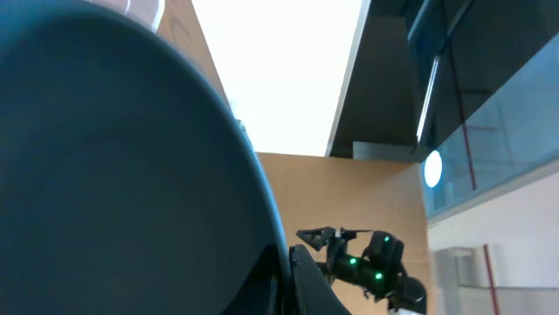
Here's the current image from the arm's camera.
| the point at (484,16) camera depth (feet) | 6.7 |
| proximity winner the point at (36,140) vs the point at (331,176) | point at (36,140) |
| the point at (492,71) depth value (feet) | 6.7 |
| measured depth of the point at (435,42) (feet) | 8.2 |
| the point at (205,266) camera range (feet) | 0.4 |
